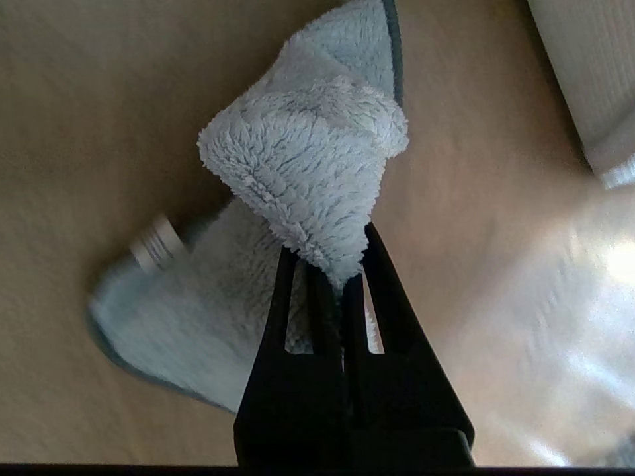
How far away does the point at (58, 238) sit from the point where this was shot?
[A] 0.043 m [B] 0.167 m [C] 0.085 m
-> B
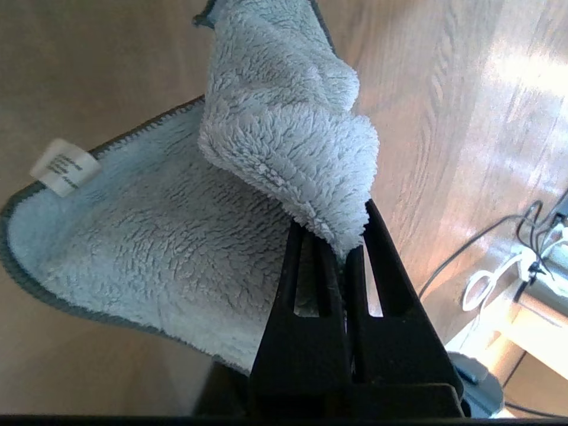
How far away does the point at (173, 83) sit from the point where this was shot?
[A] 0.268 m [B] 0.127 m [C] 0.060 m [D] 0.569 m
-> A
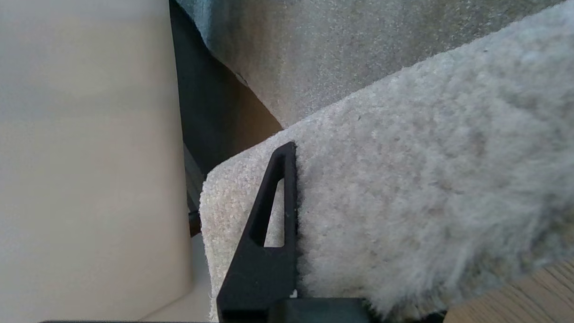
How far away does the point at (232, 113) sit from the point where this was shot?
[A] 0.852 m [B] 2.308 m [C] 0.517 m [D] 1.402 m
-> C
